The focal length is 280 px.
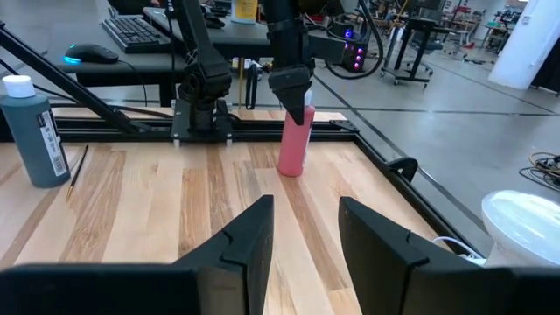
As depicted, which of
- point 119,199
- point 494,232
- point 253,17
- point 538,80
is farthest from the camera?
point 538,80

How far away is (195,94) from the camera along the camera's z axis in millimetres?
548

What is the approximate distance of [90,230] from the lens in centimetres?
37.7

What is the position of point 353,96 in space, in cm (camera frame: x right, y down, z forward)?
(99.2, -85.1, 387.2)

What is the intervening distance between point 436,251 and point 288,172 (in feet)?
1.582

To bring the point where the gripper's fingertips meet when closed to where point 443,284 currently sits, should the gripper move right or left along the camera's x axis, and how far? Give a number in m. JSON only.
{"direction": "right", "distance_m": 0.018}

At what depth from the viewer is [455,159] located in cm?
270.1

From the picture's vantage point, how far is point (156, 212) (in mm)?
423

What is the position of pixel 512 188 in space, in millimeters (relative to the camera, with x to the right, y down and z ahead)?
(1965, 250, 2382)

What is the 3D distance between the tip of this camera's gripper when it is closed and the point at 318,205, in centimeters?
38.8

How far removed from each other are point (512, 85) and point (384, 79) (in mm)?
2432

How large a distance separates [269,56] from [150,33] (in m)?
0.423

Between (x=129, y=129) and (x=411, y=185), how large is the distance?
0.566 metres

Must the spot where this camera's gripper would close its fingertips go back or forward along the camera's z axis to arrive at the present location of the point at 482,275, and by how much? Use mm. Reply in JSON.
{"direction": "back", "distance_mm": 68}

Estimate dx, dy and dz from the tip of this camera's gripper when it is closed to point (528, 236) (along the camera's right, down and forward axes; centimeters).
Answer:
(19.1, 4.5, 12.0)

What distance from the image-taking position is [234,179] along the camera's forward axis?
0.516 metres

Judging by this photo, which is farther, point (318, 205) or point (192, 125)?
point (192, 125)

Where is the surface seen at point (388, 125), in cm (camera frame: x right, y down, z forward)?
(121.3, -37.8, 319.2)

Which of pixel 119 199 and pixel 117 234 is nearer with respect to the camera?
pixel 117 234

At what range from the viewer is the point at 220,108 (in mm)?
642

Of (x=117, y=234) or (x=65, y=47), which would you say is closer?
(x=117, y=234)

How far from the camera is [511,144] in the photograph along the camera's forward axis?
10.481 feet

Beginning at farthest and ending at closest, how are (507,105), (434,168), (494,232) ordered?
(507,105), (434,168), (494,232)

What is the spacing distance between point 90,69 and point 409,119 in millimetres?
3412

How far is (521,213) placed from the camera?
0.806 feet

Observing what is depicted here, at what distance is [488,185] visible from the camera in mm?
2390

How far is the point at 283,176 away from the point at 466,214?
1979mm
